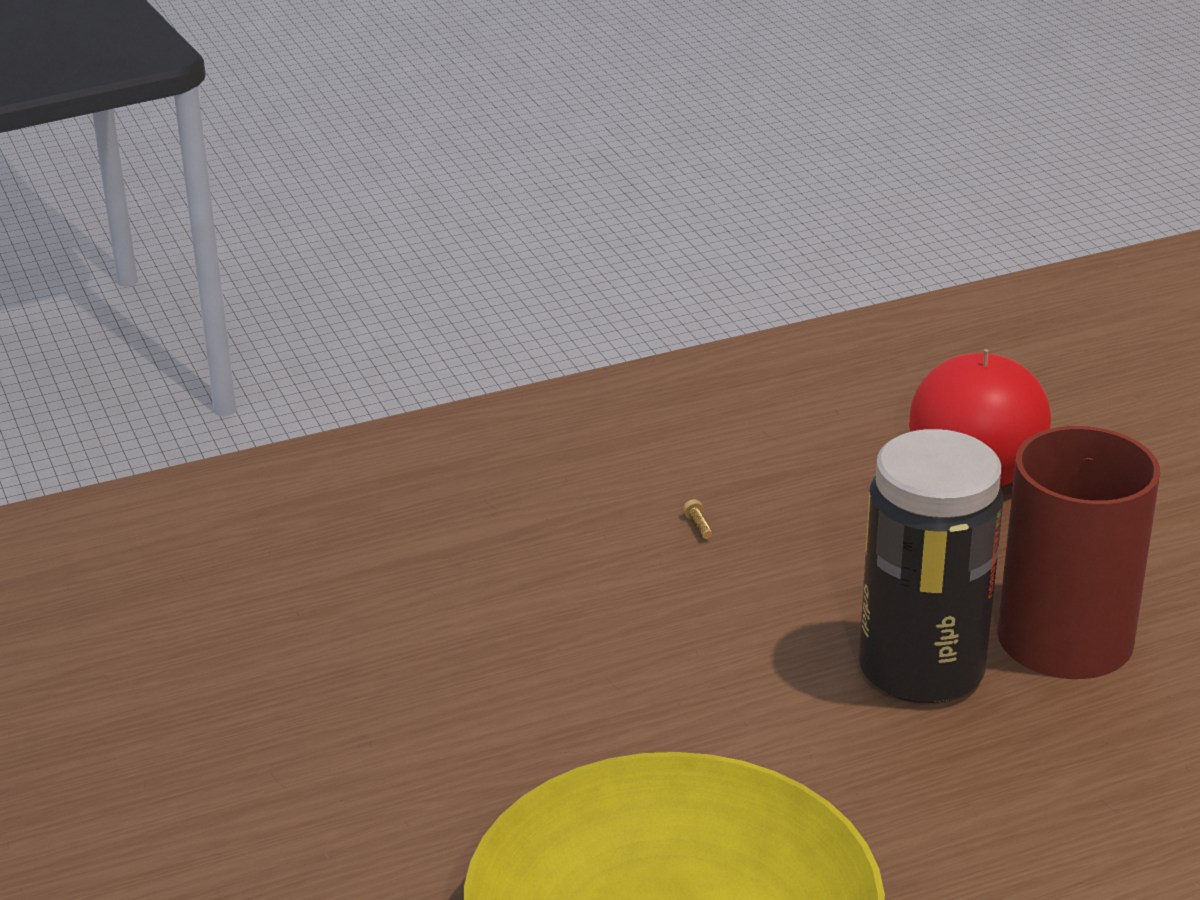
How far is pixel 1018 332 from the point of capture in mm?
1475

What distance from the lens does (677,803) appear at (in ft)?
3.497

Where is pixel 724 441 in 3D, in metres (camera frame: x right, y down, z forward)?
(0.076, -0.005, 1.368)

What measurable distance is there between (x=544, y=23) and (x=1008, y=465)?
2.624 m

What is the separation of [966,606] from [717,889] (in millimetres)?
198

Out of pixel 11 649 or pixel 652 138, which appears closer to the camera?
pixel 11 649

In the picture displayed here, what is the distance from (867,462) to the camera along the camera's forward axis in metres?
1.346

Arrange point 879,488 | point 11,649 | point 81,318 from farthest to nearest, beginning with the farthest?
point 81,318
point 11,649
point 879,488

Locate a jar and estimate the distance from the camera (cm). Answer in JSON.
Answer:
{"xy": [930, 565], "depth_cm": 110.1}

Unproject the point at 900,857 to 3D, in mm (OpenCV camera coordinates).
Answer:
(143, 194, 1060)

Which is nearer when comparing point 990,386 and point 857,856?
point 857,856

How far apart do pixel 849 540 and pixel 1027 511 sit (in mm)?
163

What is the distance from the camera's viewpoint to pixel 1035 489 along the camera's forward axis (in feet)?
3.687

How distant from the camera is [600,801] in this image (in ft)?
3.484

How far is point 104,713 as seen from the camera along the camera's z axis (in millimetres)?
1157

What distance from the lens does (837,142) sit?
337.4 centimetres

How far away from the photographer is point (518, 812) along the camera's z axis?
3.411 ft

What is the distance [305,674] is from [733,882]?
273mm
